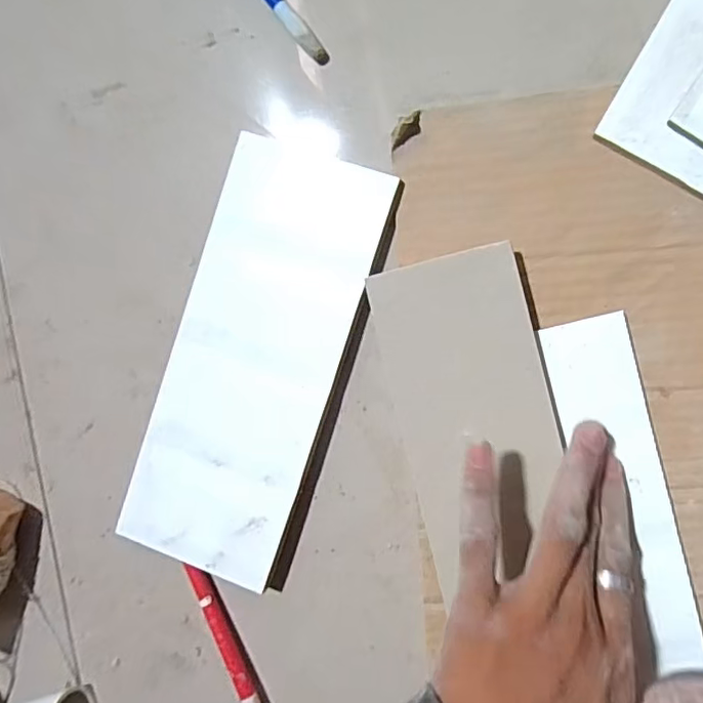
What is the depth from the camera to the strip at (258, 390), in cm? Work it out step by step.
Opposite edges: (324, 155), (197, 568)
Actual size across the line of sight ≈ 25.2 cm
Size in the image = √((324 − 197)² + (568 − 155)²) = 432 px
Focal length ≈ 580 px
Depth = focal length × actual size / size in the image = 580 × 25.2 / 432 = 33.8 cm
